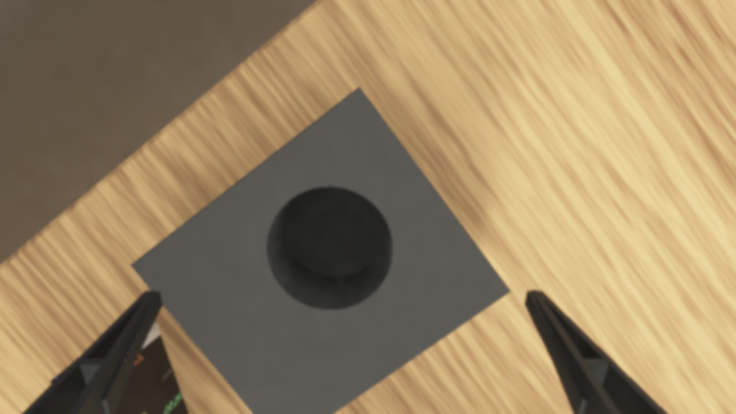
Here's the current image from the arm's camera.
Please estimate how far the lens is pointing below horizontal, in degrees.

~82 degrees

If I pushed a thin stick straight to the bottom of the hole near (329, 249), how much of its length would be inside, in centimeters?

~3.6 cm

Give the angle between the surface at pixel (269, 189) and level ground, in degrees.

~0 degrees

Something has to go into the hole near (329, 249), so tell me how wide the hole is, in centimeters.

~3.8 cm

